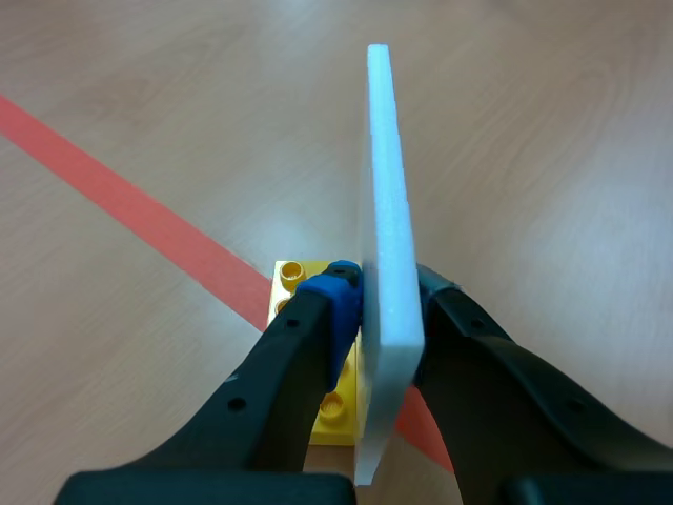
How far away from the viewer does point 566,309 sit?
16.4 centimetres

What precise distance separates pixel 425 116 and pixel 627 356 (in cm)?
15.3

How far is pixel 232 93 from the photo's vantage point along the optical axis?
0.25m

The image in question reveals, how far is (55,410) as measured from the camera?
148 mm

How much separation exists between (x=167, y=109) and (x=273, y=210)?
106 millimetres

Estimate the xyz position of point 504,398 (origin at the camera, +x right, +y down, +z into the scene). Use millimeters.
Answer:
(29, 24, 73)

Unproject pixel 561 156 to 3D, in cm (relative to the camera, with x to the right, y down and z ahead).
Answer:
(11.4, -5.4, 21.2)

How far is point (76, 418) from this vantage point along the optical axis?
0.479 ft

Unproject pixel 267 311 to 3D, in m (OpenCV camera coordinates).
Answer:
(-0.029, 0.020, 0.167)

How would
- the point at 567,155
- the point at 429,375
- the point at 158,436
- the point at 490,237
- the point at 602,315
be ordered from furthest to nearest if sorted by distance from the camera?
the point at 567,155 > the point at 490,237 > the point at 602,315 > the point at 158,436 > the point at 429,375

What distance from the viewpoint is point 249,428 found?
0.06 m

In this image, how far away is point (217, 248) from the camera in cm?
18.5

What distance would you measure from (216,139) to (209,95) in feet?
0.14

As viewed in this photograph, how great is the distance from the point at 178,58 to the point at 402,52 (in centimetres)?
14.8

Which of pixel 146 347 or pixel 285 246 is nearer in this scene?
pixel 146 347

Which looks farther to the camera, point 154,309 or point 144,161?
point 144,161

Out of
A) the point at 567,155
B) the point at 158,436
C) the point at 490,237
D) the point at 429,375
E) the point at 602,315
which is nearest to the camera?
the point at 429,375

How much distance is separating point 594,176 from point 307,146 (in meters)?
0.15

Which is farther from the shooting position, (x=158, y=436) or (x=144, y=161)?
(x=144, y=161)

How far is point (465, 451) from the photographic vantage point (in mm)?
87

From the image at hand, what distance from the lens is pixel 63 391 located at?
152 mm

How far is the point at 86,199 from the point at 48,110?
8.6 cm

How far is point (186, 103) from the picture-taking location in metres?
0.24
